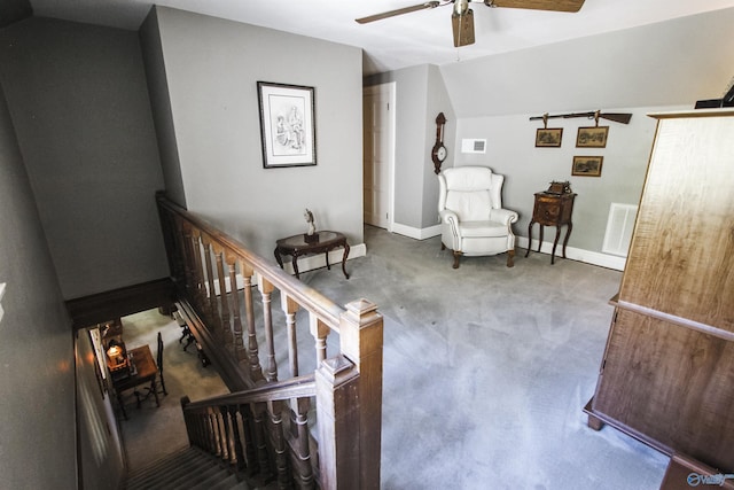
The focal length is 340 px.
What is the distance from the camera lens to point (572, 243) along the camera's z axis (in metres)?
4.03

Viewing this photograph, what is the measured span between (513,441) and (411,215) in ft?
11.5

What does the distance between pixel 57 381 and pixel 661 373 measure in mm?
2911

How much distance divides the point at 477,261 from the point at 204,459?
3.22 meters

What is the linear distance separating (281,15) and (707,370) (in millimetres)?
3313

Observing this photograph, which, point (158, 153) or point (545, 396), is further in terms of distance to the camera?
point (158, 153)

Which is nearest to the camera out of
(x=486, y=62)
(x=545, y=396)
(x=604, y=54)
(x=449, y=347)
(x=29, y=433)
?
(x=29, y=433)

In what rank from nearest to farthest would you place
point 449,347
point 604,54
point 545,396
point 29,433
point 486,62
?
point 29,433 → point 545,396 → point 449,347 → point 604,54 → point 486,62

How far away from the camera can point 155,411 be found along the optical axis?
4.49m

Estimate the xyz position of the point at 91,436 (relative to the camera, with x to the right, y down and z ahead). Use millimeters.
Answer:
(-1828, 1270, 2256)

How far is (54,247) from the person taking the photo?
2883 millimetres

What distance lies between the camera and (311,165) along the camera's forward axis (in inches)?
136

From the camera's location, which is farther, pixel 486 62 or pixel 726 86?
pixel 486 62

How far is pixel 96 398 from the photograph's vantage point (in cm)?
312

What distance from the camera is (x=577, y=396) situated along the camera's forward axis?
6.31 ft

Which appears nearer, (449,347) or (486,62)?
(449,347)

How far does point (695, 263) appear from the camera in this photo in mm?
1335

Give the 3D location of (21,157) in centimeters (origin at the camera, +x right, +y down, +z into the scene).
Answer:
(-256, -64, 252)

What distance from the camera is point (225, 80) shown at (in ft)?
9.25

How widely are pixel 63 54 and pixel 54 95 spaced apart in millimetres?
329

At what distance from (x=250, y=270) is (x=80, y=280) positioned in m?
2.50

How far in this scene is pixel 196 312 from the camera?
271 cm

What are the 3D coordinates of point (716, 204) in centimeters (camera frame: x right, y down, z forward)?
(129, -15, 126)
